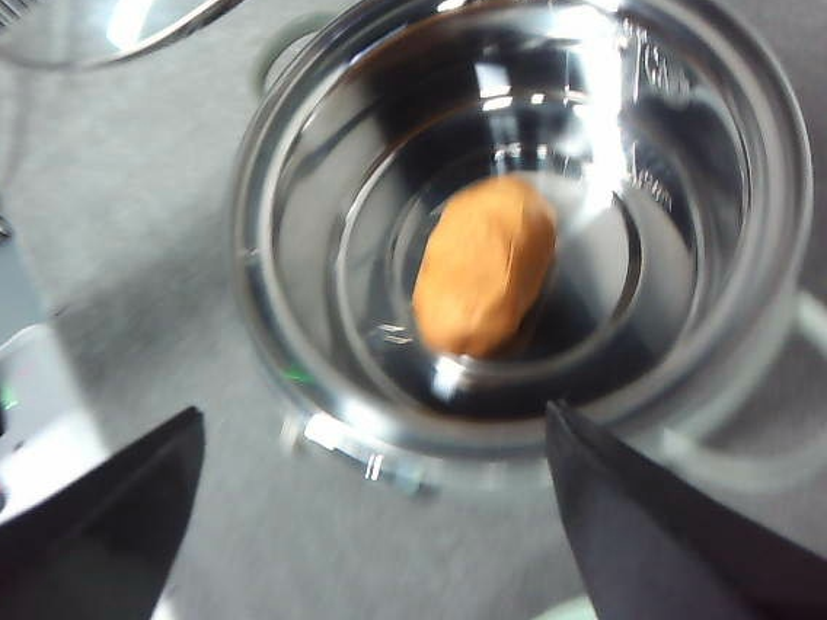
[request] Hey, how wide's the potato?
Options: 5.8 centimetres | 3.4 centimetres
[reply] 5.8 centimetres
[request] Estimate the actual length of the potato.
Options: 24.3 centimetres | 5.3 centimetres | 14.7 centimetres | 8.9 centimetres
[reply] 8.9 centimetres
